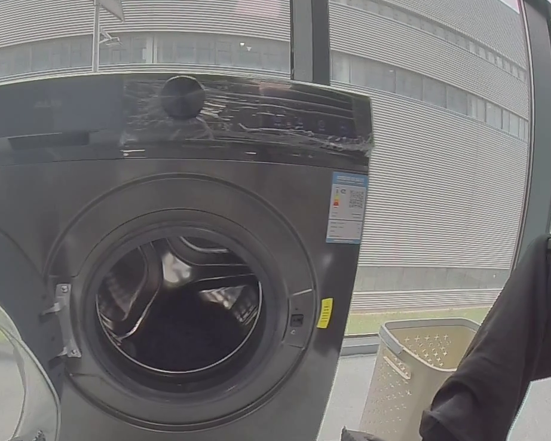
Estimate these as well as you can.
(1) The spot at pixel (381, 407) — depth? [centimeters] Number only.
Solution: 74.3
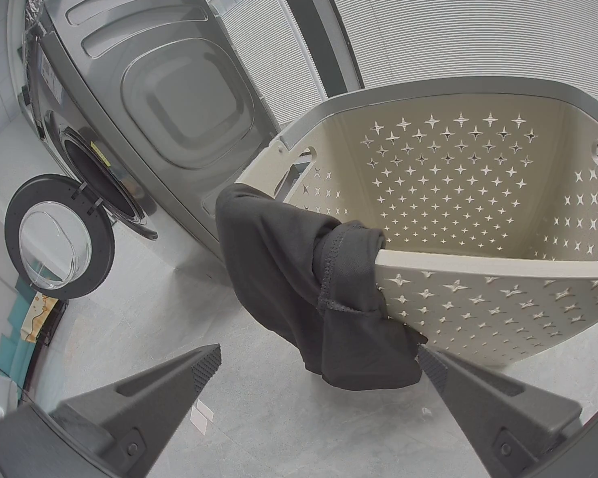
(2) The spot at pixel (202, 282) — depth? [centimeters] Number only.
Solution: 72.6
